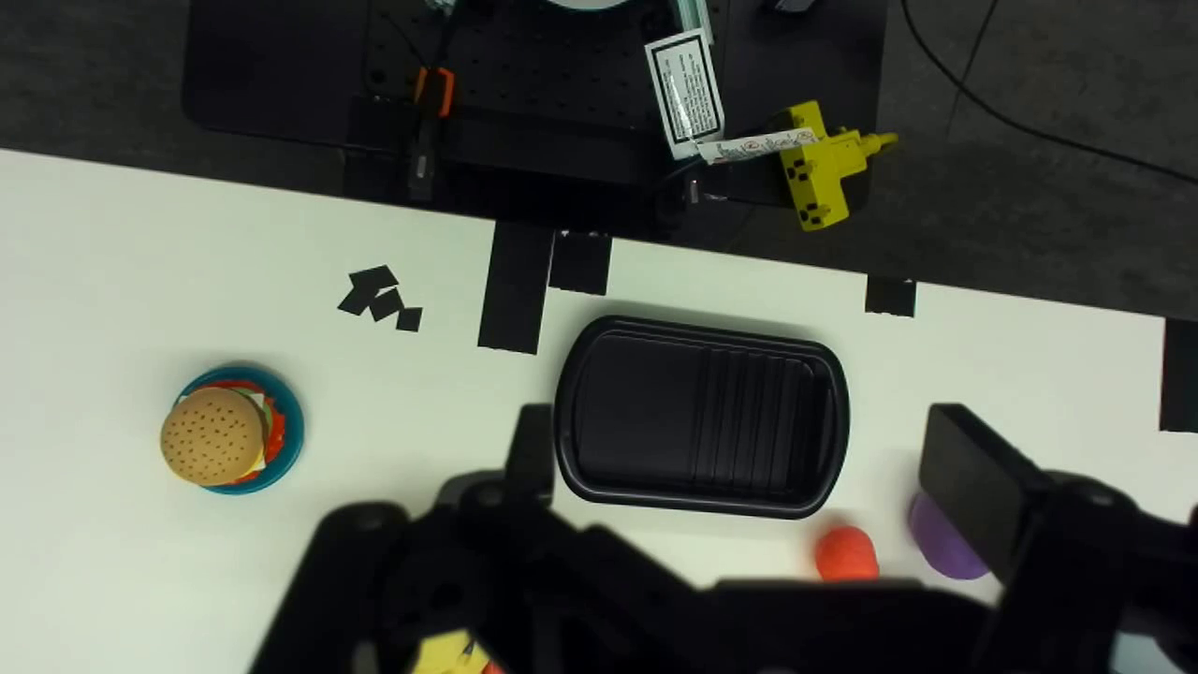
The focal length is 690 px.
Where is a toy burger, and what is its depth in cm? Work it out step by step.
Location: (235, 419)
Edge pixels: (174, 404), (297, 456)
Apparent span = sqrt((297 - 174)^2 + (456 - 404)^2) = 134 px
Physical span ≈ 9.6 cm
Distance = focal length * physical span / apparent span = 690 * 9.6 / 134 = 49.4 cm
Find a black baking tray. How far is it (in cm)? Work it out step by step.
Location: (700, 410)
Edge pixels: (555, 404), (847, 430)
Apparent span = sqrt((847 - 555)^2 + (430 - 404)^2) = 293 px
Physical span ≈ 25.6 cm
Distance = focal length * physical span / apparent span = 690 * 25.6 / 293 = 60.3 cm
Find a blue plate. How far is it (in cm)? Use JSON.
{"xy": [243, 373], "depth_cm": 54.0}
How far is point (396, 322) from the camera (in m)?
0.57
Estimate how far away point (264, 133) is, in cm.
54.7
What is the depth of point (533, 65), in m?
0.58
